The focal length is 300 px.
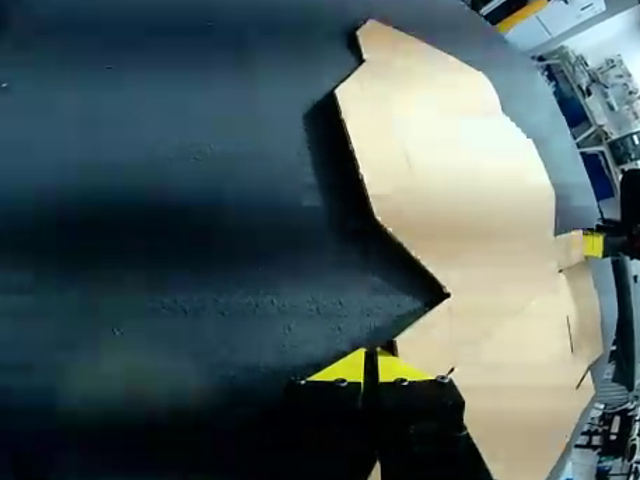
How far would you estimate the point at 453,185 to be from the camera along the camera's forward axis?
151 millimetres

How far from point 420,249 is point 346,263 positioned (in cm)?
3.8

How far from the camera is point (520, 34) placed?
2.448m

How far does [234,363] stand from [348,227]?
67 mm

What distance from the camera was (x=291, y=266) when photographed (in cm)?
10.3

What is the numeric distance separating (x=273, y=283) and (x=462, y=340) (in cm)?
9.7

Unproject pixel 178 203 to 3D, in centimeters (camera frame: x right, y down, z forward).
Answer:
(-4.8, -1.2, 9.0)

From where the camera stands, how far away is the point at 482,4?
211.3cm

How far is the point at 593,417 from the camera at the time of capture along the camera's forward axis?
114.0cm

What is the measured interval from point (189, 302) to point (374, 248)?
0.246 ft

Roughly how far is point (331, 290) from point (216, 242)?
44 mm

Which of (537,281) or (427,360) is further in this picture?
(537,281)

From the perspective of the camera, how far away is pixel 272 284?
0.098m

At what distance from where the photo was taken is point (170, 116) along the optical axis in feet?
0.310

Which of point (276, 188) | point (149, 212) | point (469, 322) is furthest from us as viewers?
point (469, 322)

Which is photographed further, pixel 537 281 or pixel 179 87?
pixel 537 281

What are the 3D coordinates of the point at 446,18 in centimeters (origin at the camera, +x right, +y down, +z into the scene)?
(13.6, -26.8, 25.7)

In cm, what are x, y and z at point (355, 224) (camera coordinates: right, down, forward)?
(1.4, -0.6, 12.0)

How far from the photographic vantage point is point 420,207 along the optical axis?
0.438 ft

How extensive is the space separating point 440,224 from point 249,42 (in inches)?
5.21

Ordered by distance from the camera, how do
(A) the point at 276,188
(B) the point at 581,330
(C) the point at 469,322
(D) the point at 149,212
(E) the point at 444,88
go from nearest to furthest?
(D) the point at 149,212 → (A) the point at 276,188 → (C) the point at 469,322 → (E) the point at 444,88 → (B) the point at 581,330

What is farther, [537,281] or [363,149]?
[537,281]

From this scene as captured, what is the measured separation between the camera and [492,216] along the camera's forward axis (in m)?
0.165
